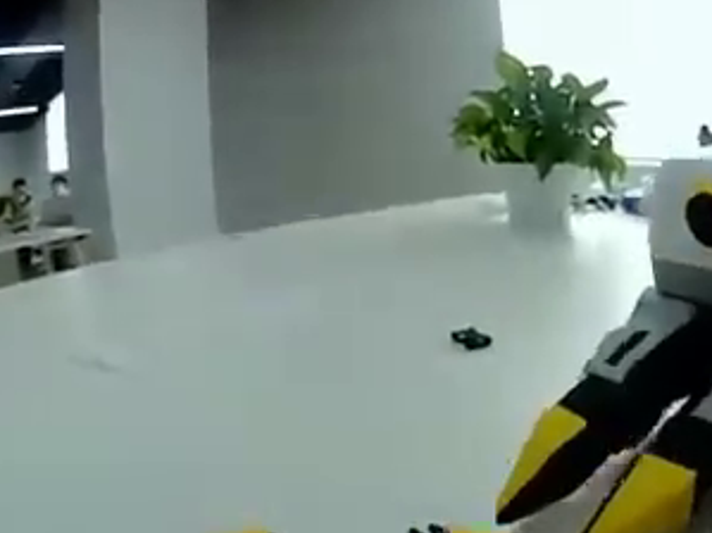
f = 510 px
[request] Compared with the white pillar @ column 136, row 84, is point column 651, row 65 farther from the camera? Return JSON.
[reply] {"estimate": false}
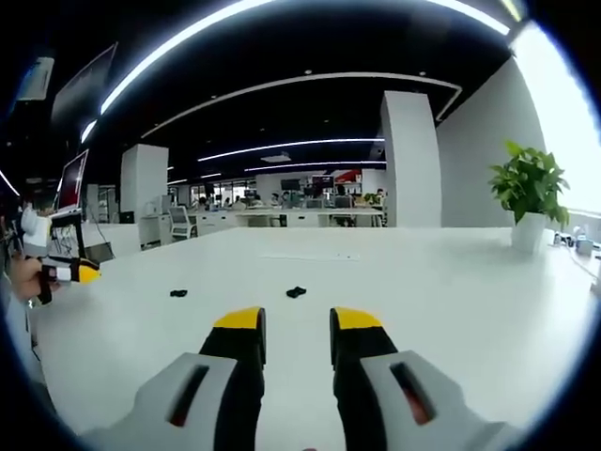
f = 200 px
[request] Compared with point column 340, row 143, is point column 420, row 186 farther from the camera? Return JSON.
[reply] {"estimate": false}
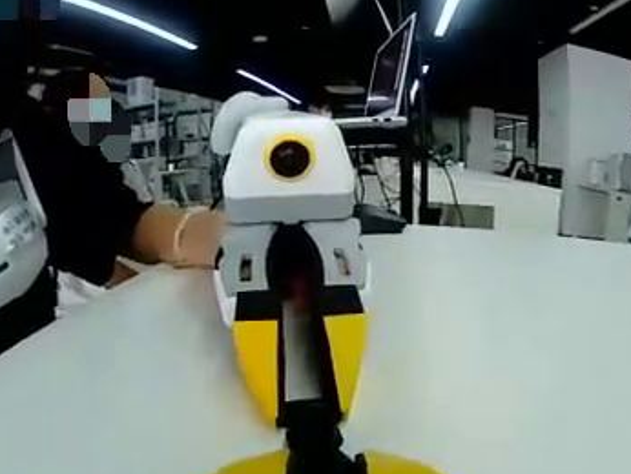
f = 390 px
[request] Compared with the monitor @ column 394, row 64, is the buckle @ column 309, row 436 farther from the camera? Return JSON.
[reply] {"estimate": false}
